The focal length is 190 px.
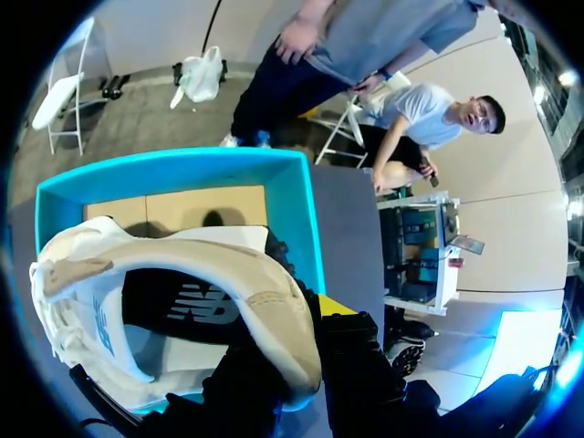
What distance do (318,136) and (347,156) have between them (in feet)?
0.97

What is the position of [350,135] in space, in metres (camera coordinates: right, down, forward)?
(0.293, -0.568, 1.112)

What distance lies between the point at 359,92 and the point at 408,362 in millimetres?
1593

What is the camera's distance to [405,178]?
91.5 cm

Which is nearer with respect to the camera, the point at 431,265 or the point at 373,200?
the point at 373,200

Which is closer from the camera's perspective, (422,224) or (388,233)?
(422,224)

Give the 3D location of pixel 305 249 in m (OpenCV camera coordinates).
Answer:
(0.000, 0.031, 0.239)

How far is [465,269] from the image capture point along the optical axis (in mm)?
1213

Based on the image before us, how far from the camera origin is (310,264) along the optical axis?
232mm

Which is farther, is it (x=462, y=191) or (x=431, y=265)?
(x=462, y=191)

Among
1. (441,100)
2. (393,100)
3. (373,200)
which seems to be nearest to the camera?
(373,200)

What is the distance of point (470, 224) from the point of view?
126.3cm

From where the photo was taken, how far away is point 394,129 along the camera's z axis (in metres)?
0.79

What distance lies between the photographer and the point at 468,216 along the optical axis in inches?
50.06

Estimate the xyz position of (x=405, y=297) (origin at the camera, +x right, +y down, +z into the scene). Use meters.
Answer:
(0.743, 0.536, 1.209)

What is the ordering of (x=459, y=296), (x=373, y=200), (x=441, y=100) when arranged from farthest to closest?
(x=459, y=296)
(x=441, y=100)
(x=373, y=200)

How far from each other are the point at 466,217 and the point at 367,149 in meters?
1.19

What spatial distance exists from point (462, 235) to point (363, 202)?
3.676 ft

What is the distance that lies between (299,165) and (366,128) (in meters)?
1.02

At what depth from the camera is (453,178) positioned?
1.38 meters

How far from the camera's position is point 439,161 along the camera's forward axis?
1.50m

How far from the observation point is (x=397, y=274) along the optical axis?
128.9 centimetres

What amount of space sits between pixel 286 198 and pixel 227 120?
3.672 feet
